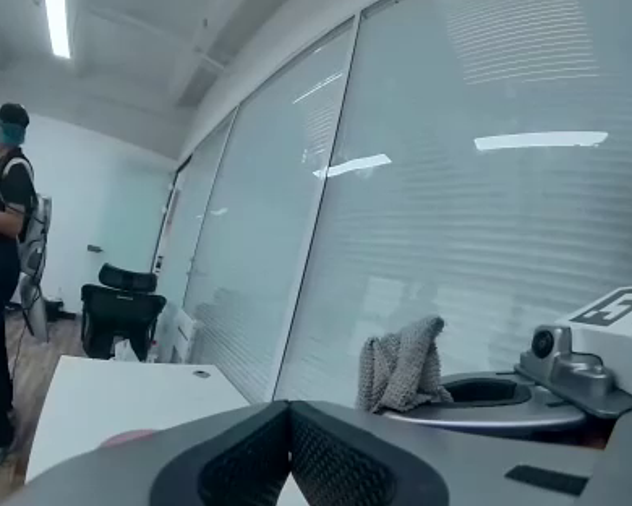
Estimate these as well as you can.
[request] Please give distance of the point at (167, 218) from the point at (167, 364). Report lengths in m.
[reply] 2.849 m
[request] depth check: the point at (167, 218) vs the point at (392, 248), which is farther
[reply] the point at (167, 218)
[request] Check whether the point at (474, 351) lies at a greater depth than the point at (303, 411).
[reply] yes
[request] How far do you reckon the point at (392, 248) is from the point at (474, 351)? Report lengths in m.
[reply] 0.273 m
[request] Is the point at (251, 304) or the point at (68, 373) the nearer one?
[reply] the point at (68, 373)
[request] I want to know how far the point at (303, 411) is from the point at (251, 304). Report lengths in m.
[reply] 0.836 m
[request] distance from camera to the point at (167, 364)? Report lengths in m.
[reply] 0.778 m
